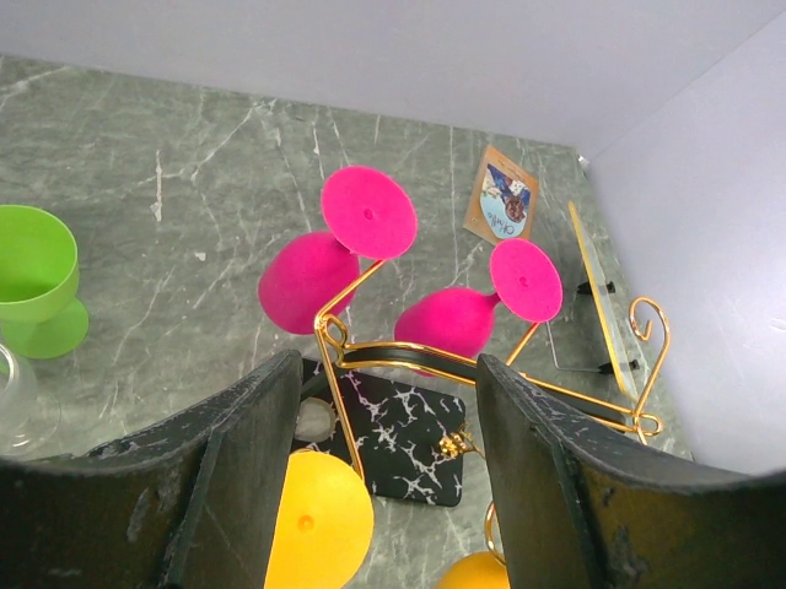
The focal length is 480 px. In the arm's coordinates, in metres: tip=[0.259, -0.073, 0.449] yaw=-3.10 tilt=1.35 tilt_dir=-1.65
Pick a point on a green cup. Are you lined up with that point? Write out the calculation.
Green cup: at (42, 313)
Where the gripper would land if lowered straight down: (215, 476)
Error right in the image ≈ -0.166 m
Error up in the image ≈ 0.103 m
Image right, in the arm's axes = (cos(yaw), sin(yaw)) = (cos(-3.10), sin(-3.10)) = (-0.999, -0.042)
Image up, in the arm's axes = (-sin(yaw), cos(yaw)) = (0.042, -0.999)
Move = error right * image right + error up * image up = -0.166 * (-0.999, -0.042) + 0.103 * (0.042, -0.999) = (0.170, -0.096) m
Target = tip + move = (0.259, -0.073) + (0.170, -0.096) = (0.429, -0.169) m
Length of the move = sqrt(0.170^2 + (-0.096)^2) = 0.195 m
Lined up (within 0.02 m)? 0.195 >= 0.02, so no
